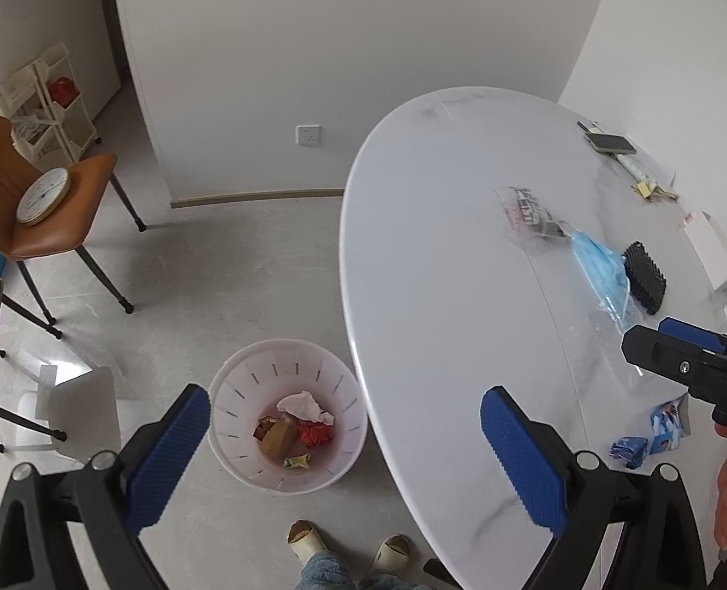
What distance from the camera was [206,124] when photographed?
103.7 centimetres

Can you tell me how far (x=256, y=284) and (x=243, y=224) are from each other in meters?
0.315

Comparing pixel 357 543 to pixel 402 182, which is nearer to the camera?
pixel 402 182

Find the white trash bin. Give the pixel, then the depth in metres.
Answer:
[242,382], 0.562 metres

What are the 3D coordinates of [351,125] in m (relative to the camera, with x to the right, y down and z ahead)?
(-0.040, -0.648, 1.172)

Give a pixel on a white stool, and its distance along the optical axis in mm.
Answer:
[78,409], 843 mm

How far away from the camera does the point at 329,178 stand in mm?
1397

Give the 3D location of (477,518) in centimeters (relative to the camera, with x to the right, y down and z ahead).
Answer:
(10.6, 20.0, 24.1)

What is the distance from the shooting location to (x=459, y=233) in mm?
410

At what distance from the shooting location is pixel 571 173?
55.8cm

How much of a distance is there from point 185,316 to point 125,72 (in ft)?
9.740

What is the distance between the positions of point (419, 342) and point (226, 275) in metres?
1.059

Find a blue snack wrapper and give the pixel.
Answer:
(651, 434)

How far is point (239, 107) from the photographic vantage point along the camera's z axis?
3.326ft

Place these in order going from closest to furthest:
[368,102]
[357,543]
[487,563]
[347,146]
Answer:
1. [487,563]
2. [357,543]
3. [368,102]
4. [347,146]

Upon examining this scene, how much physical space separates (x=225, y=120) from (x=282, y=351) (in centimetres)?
95.8

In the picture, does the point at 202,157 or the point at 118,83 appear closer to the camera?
the point at 202,157

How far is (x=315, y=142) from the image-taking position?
122.0 cm

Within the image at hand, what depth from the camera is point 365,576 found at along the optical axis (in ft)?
2.396

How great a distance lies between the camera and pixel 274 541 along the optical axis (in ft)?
2.538
